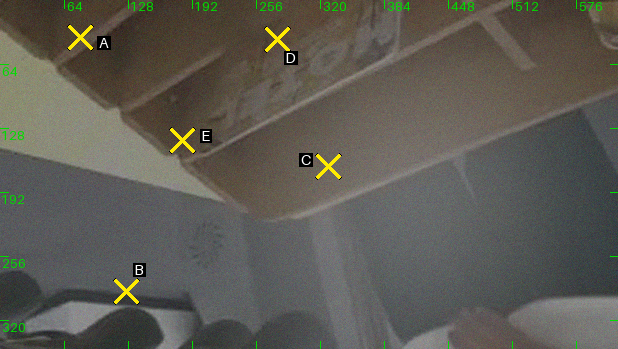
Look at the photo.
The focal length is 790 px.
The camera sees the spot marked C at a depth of 24.5 cm.
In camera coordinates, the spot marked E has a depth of 24.0 cm.
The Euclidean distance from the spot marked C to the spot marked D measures 5.8 cm.
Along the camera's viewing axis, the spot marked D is 19.9 cm out.
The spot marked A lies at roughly 20.3 cm from the camera.
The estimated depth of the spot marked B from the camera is 384.0 cm.
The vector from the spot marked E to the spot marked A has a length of 5.0 cm.
